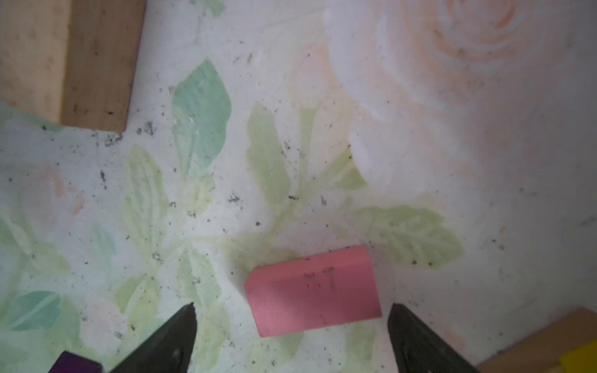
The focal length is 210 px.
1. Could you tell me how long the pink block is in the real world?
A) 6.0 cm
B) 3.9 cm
A
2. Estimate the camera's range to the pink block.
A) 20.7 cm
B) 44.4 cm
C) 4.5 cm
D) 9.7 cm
D
